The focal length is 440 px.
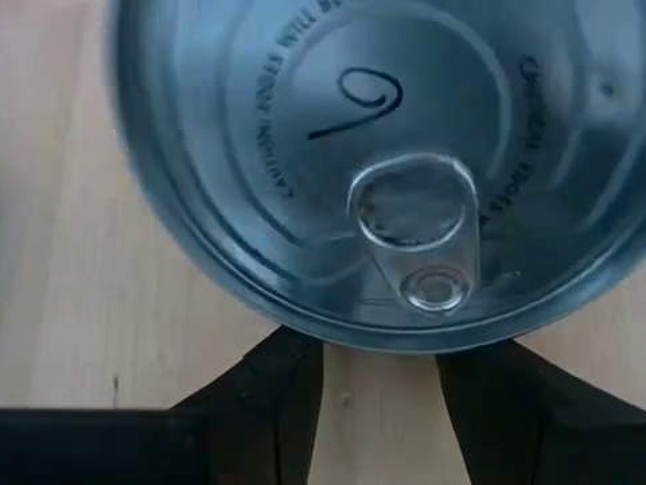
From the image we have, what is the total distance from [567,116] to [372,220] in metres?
0.042

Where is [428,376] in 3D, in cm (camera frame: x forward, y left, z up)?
(12.0, -3.0, -3.7)

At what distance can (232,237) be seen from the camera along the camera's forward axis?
8.7 centimetres

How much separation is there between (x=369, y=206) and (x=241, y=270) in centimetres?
2.7

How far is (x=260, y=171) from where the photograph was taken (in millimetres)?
89

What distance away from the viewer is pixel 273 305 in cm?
8.3

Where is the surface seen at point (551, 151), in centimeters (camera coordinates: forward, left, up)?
(8.2, -4.4, 1.7)

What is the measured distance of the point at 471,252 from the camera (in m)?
0.078

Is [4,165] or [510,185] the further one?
[4,165]

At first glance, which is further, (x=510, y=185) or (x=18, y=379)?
(x=18, y=379)

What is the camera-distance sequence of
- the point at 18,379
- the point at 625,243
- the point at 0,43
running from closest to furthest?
1. the point at 625,243
2. the point at 18,379
3. the point at 0,43

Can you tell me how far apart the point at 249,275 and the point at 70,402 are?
89 mm

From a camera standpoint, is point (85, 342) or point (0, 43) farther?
point (0, 43)

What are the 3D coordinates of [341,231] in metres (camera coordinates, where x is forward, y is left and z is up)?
(0.086, -0.004, 0.002)

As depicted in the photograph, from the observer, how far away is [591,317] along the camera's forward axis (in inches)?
4.71

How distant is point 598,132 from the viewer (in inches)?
3.08

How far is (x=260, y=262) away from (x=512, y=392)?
5.0cm

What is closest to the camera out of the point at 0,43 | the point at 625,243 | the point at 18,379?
the point at 625,243

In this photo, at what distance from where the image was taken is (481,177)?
0.278ft

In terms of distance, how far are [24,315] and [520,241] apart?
15.0 cm

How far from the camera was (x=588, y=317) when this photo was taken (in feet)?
0.393

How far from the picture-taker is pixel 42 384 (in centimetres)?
13.6
